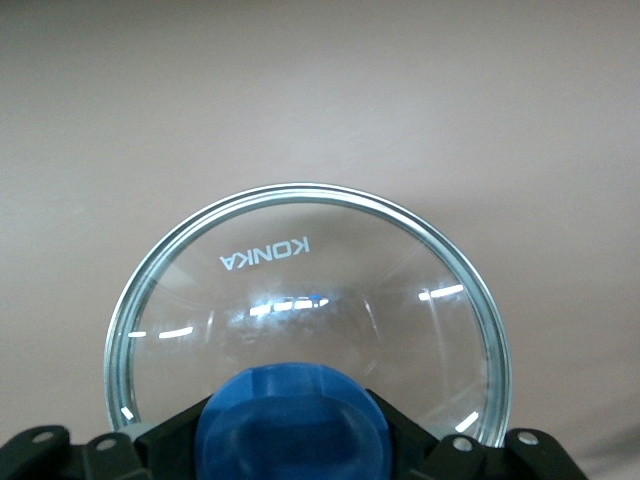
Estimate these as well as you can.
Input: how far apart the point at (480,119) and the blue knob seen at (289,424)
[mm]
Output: approximately 305 mm
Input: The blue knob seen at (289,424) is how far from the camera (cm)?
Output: approximately 10.9 cm
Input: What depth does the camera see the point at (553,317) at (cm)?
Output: approximately 35.0 cm
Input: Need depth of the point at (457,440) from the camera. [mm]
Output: approximately 105 mm
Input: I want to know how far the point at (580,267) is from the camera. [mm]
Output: approximately 342 mm
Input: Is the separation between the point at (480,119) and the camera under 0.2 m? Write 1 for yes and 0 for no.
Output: 0
